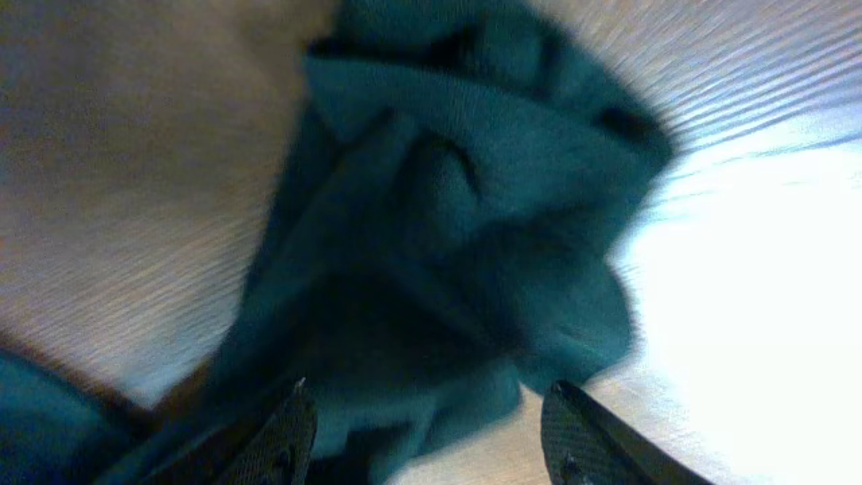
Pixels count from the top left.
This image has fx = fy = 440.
**What forward advance puts the fingertips level with the garment at (433, 297)? Use a full sentence.**
Ignoring sideways offset, the garment at (433, 297) is ahead of the fingertips along the approach axis by 56 mm.

**What's the sideways correction so the jaws line up with the garment at (433, 297)? Use a full sentence.**
The lateral move that lines the hand up with the garment at (433, 297) is 2 mm right.

